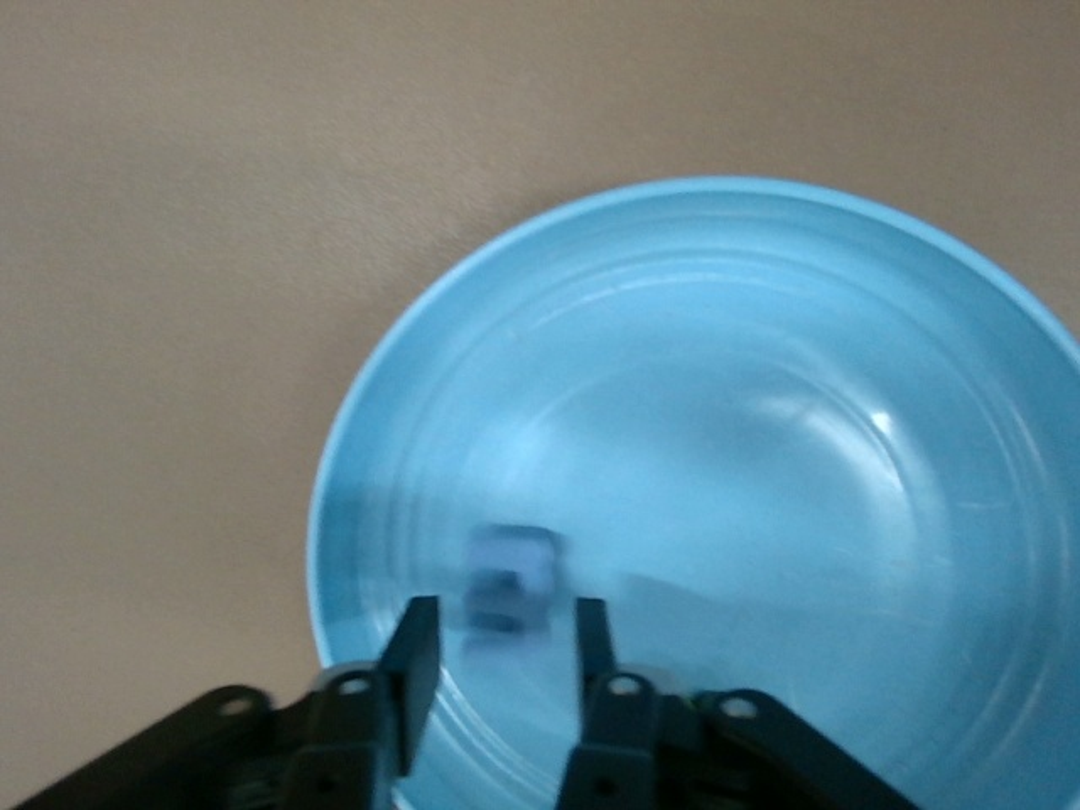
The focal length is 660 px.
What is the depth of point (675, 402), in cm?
16.8
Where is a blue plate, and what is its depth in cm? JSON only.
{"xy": [773, 422], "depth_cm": 16.6}
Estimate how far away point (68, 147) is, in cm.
18.6
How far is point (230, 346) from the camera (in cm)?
18.8
